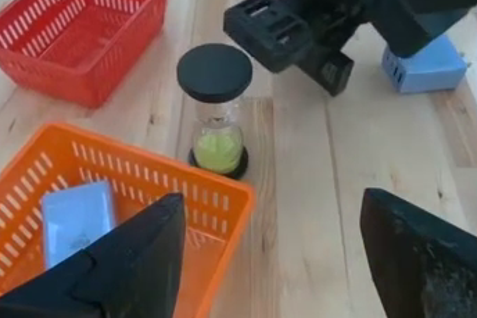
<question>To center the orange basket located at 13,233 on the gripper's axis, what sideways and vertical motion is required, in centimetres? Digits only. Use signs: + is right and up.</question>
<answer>-15.7, -10.5</answer>
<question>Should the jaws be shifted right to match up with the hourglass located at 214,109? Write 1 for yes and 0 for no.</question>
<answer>0</answer>
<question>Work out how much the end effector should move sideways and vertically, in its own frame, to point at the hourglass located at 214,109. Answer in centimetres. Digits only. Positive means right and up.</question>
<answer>-2.5, -2.7</answer>
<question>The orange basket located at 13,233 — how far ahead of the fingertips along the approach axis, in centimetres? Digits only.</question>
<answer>15.4</answer>
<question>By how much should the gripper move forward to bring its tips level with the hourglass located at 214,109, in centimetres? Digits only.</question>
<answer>17.7</answer>
